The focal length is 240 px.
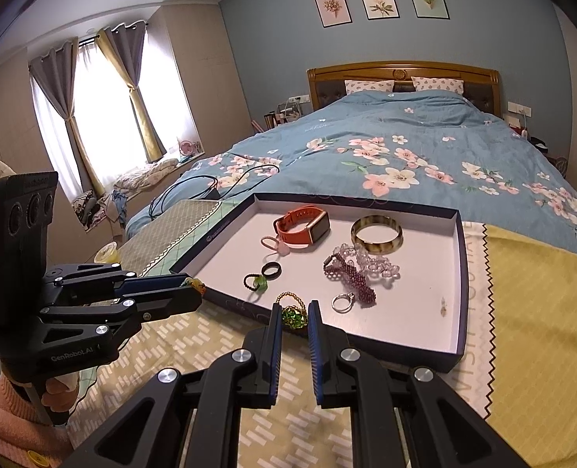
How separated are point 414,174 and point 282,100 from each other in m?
2.399

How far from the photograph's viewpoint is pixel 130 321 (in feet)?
0.353

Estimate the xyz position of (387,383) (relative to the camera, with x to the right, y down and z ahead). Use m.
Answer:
(0.031, 0.047, 0.060)

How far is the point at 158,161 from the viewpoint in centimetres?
227.3

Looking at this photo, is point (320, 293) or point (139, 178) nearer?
point (320, 293)

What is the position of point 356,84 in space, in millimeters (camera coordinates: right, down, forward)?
(578, -1321, 1751)

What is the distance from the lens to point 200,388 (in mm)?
65

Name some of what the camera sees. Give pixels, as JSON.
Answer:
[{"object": "green bead ring", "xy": [293, 315]}]

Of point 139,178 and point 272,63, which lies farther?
point 272,63

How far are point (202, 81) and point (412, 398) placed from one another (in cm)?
286.9

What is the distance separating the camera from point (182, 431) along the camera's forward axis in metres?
0.052

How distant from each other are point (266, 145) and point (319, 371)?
124.6cm

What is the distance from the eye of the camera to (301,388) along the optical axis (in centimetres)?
15.1

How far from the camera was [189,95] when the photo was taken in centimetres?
205.2

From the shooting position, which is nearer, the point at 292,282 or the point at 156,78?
the point at 292,282

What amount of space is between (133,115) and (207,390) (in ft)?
9.220

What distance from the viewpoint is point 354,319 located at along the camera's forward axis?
0.192 meters

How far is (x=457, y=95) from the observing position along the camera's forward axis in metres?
1.232
